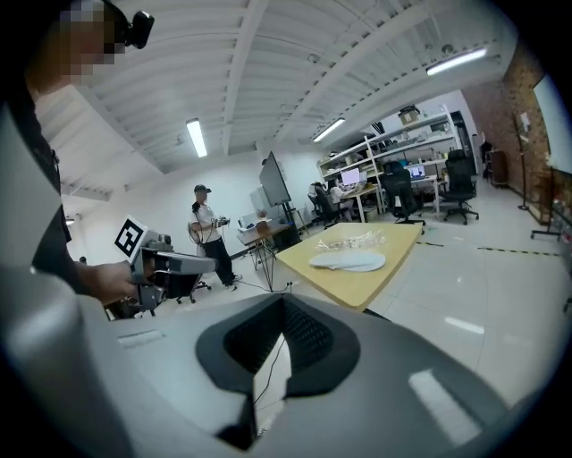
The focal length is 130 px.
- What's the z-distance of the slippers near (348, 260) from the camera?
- 0.46 m
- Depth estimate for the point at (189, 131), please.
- 1.46 m
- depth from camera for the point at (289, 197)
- 1.76 m
